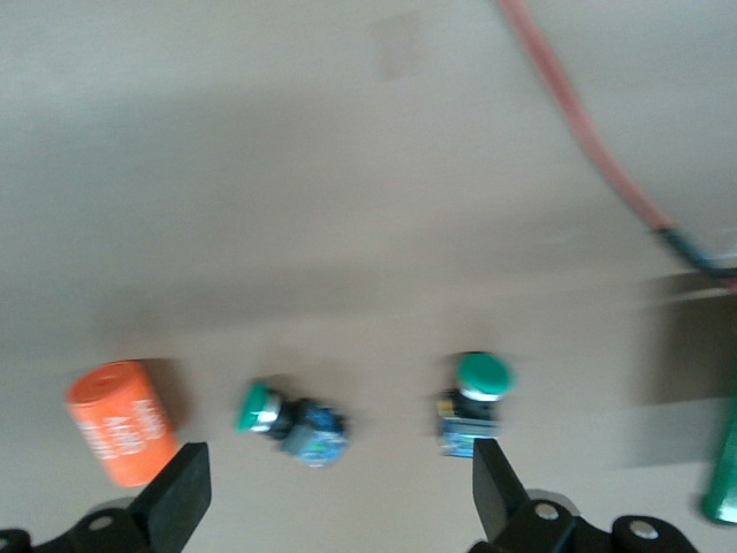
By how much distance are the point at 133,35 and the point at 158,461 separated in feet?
0.918

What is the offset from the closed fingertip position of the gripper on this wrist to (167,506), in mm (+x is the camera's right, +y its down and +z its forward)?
(-44, -2, -46)

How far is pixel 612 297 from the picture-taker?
308mm

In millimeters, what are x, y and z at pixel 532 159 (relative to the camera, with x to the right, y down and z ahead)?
(96, -73, 265)

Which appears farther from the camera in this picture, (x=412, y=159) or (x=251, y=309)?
(x=251, y=309)

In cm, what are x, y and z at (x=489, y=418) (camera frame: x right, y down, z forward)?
(8.5, 9.9, 32.0)

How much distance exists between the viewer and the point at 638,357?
33.0 cm

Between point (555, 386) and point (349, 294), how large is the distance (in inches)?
6.96

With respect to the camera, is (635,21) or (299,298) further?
(299,298)

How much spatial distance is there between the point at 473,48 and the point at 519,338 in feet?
0.633

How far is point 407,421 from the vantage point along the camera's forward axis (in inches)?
13.99

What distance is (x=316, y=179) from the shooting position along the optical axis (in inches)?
10.53

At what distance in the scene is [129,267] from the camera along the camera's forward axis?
29.1 centimetres

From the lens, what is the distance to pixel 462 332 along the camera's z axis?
1.046 feet

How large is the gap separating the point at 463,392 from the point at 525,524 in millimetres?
215

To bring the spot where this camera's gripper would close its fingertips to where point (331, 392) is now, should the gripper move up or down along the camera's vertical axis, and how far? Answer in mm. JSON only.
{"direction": "down", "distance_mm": 22}

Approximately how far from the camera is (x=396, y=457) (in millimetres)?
373

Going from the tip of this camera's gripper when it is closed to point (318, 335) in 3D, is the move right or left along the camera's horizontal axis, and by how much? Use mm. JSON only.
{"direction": "left", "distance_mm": 28}

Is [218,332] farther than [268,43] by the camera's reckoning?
Yes

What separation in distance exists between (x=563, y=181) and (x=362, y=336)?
16.7 cm

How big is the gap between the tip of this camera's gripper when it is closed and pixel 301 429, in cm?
16.7

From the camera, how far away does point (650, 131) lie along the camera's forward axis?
0.848 feet

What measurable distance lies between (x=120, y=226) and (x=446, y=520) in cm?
36.4

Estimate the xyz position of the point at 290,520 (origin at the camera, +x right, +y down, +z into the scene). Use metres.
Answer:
(-0.074, 0.217, 0.404)

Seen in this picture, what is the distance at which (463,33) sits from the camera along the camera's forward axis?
0.234 m

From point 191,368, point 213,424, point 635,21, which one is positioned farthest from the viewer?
point 213,424

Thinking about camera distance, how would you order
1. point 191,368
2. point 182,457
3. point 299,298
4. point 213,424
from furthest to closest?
point 213,424 → point 191,368 → point 299,298 → point 182,457
